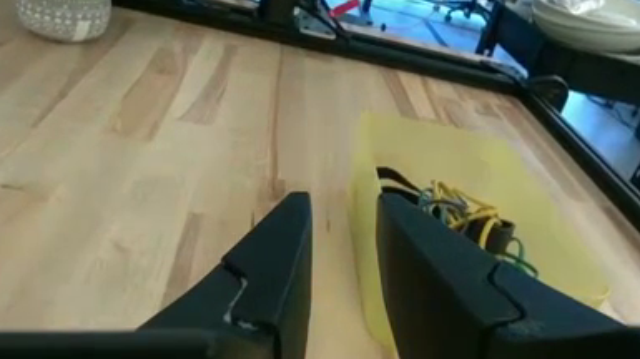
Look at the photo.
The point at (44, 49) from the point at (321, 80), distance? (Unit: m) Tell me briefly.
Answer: The distance is about 0.305 m.
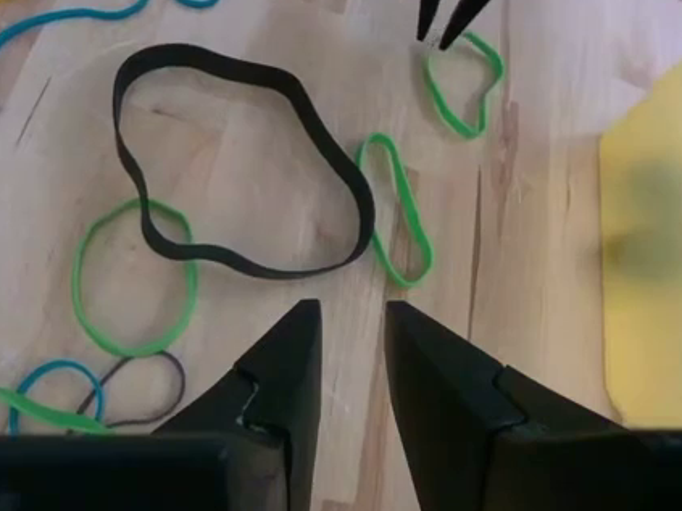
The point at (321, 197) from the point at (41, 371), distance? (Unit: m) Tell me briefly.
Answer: The distance is about 0.135 m.
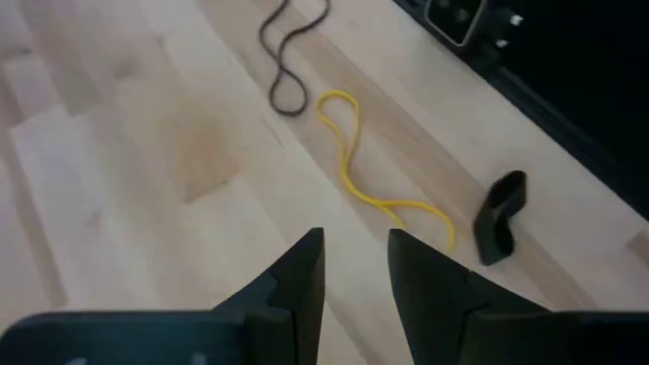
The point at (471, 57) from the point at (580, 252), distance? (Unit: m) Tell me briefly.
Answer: The distance is about 0.155 m.
